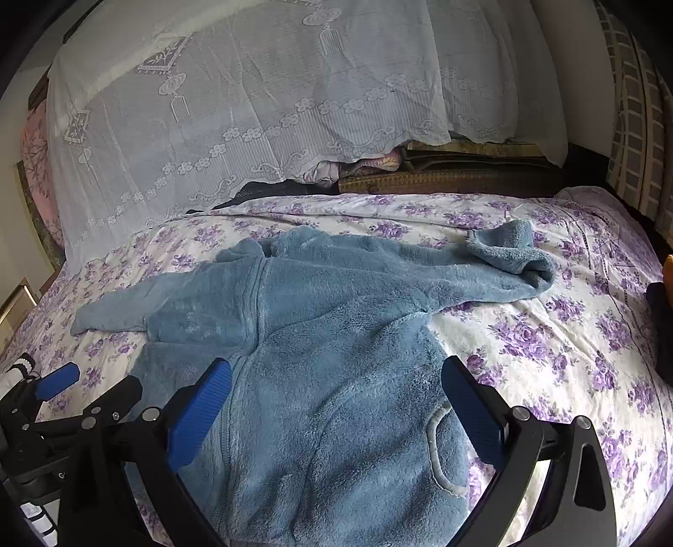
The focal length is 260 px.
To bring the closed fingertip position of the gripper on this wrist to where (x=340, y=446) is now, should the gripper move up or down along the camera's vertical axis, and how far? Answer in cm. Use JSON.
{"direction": "down", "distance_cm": 7.8}

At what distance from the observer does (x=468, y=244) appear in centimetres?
29.6

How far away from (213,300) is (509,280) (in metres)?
0.377

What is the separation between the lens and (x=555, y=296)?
0.805 ft

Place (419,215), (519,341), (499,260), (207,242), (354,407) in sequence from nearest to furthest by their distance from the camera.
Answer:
(354,407) → (519,341) → (499,260) → (419,215) → (207,242)

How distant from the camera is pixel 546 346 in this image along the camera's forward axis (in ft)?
0.652

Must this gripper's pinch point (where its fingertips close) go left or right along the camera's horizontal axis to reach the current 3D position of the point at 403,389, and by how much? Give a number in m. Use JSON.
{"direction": "right", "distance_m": 0.051}

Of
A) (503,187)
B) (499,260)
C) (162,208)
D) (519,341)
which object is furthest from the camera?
(162,208)

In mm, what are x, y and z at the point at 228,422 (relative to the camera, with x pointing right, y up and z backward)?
(-88, -110, -174)

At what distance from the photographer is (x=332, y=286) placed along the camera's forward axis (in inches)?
11.65

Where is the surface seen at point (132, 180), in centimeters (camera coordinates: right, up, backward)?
(-68.5, 35.0, -60.9)

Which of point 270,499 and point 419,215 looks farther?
point 419,215

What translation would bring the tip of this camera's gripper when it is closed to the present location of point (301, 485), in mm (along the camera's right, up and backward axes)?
(-26, -100, -8)

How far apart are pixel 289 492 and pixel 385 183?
2.154 ft

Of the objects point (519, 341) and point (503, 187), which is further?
point (503, 187)

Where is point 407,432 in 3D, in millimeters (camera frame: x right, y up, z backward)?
(50, -105, -160)

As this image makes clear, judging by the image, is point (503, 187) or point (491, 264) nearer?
point (491, 264)

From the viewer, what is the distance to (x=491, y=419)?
6.3cm

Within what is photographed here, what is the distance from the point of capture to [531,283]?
258mm

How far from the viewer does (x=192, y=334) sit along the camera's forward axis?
0.278 metres

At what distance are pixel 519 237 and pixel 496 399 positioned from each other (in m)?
0.300

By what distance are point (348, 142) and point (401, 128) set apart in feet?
0.449

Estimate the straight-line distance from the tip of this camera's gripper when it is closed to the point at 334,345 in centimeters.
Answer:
11.2

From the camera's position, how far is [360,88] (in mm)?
490

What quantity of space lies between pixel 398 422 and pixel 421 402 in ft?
0.078

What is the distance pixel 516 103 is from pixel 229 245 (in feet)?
2.733

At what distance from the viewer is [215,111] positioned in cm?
54.1
